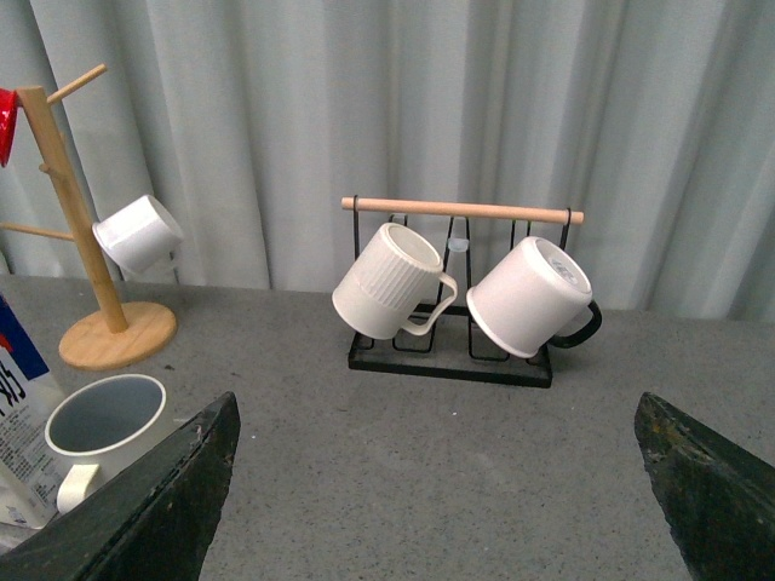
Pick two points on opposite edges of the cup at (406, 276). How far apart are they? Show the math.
Physical size ~ 11.4 cm
Endpoints: (363, 334), (430, 245)
Size in pixels = sqrt((430 - 363)**2 + (334 - 245)**2) = 111 px
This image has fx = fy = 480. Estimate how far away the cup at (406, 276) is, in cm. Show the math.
Distance = focal length * physical size / size in pixels = 480 * 11.4 / 111 = 49.3 cm
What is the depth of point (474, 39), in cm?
51.3
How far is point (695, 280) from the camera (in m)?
0.65
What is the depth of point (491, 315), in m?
0.46
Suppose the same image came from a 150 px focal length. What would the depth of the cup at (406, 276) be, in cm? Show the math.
Distance = focal length * physical size / size in pixels = 150 * 11.4 / 111 = 15.4 cm
